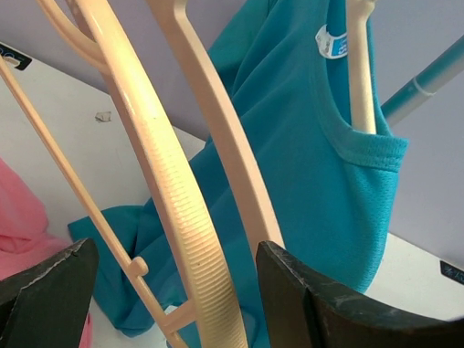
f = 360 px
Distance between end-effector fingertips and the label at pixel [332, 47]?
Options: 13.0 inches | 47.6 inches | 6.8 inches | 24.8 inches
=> 6.8 inches
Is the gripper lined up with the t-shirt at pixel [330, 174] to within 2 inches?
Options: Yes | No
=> No
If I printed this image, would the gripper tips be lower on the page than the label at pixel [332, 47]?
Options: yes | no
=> yes
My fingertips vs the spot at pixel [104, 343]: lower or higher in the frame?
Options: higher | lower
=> higher
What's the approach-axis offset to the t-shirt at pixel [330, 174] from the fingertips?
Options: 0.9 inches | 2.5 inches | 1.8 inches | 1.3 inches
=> 1.8 inches
